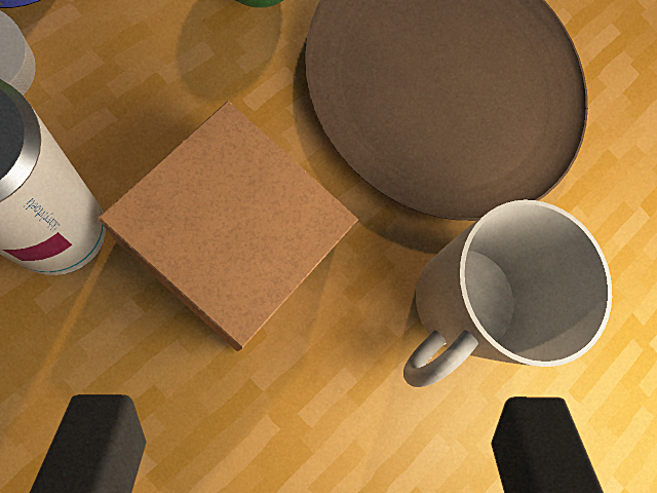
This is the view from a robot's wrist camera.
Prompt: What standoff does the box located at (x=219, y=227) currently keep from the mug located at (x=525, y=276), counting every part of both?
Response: 2.0 in

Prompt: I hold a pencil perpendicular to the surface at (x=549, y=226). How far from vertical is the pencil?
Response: 86 degrees

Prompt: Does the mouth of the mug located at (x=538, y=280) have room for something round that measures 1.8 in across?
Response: Yep

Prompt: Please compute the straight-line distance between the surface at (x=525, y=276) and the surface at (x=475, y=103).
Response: 5.1 in

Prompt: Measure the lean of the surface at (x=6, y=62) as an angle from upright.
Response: 90 degrees

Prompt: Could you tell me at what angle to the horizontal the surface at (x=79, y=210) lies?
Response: 90 degrees

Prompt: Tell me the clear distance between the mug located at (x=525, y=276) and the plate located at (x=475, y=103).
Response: 0.5 in

